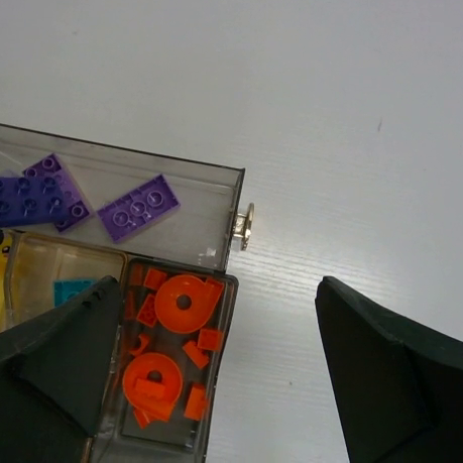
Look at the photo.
Input: How far ahead, along the approach direction, is the held lego at [1, 196] from the gripper fingers?
[A] 64 mm
[B] 90 mm
Output: B
Input: Does reaching the small metal latch at [244, 227] mean moving the hand left or right?
[A] left
[B] right
Output: B
Input: Is the held lego at [1, 196] left or right of the robot hand?
[A] left
[B] right
Output: A
Input: Find the depth of the small metal latch at [244, 227].
[A] 153 mm
[B] 651 mm
[C] 315 mm
Output: C
